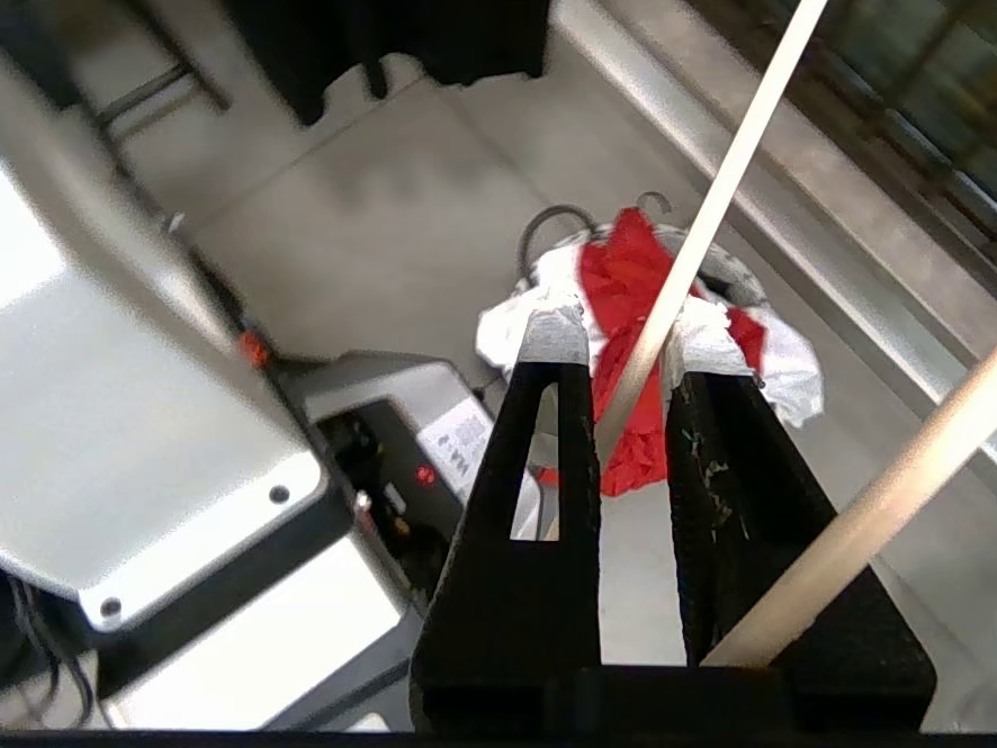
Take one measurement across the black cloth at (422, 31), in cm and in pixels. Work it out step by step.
Real size ~ 33.0 cm
Edges: (240, 31), (546, 31)
Size in the image = 546 - 240 = 306 px
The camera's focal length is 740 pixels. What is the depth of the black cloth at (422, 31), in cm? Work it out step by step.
Distance = focal length * real size / size in the image = 740 * 33.0 / 306 = 79.8 cm
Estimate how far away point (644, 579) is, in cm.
121.6
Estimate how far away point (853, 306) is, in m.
1.26
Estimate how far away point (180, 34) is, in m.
1.55
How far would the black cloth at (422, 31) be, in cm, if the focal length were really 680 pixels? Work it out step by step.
Distance = focal length * real size / size in the image = 680 * 33.0 / 306 = 73.3 cm
